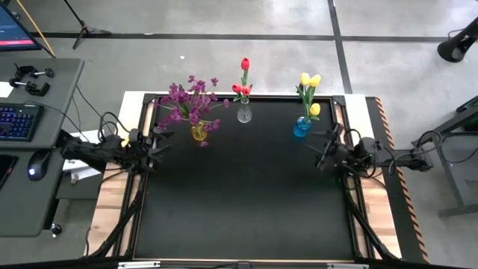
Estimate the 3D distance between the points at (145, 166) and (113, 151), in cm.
12.4
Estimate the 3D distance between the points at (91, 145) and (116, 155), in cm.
16.7
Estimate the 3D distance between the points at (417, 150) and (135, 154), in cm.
100.6
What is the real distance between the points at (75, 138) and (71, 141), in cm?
1.6
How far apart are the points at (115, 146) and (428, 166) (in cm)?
111.1
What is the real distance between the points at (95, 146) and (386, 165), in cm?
110.7
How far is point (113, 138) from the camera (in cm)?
76.1
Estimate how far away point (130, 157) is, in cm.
81.6
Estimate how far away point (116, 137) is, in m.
0.77
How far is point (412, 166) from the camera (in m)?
0.92
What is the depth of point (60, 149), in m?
0.92
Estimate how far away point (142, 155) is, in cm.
80.4
